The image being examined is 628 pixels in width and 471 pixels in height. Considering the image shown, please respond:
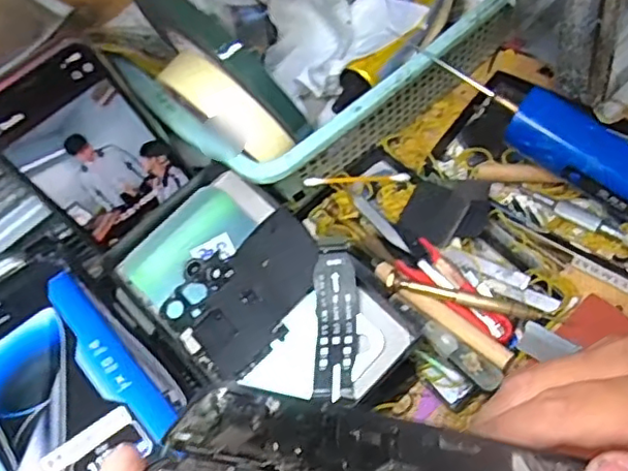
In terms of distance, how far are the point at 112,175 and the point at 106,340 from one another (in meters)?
0.107

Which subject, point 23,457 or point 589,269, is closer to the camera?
point 23,457

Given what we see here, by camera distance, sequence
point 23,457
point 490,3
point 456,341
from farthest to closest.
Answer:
point 490,3 → point 456,341 → point 23,457

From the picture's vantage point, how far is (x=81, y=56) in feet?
1.177

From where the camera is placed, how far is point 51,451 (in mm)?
308

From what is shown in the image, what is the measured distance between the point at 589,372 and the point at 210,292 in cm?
23.1

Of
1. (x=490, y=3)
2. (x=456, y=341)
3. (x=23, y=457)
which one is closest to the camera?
(x=23, y=457)

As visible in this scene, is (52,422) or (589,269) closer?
(52,422)

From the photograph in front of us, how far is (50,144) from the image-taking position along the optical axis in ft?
1.216

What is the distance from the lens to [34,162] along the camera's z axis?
0.371 m

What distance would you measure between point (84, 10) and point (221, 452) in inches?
13.90

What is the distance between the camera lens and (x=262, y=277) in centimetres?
36.8

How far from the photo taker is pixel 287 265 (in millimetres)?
364

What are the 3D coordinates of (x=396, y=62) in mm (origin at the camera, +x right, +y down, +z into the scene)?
(57, -112, 417)

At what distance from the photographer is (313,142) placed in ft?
1.269

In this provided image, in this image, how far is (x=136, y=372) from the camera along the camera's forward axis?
0.326 metres

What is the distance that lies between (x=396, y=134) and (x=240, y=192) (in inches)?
4.94

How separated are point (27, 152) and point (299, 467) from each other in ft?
0.787

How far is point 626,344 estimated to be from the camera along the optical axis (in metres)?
0.214

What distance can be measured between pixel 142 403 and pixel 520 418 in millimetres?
191

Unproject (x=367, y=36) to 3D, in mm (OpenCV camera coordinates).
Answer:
(40, -132, 435)

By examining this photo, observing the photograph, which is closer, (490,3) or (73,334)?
(73,334)

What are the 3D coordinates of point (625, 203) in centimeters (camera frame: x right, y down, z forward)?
(18.8, -1.9, 34.8)
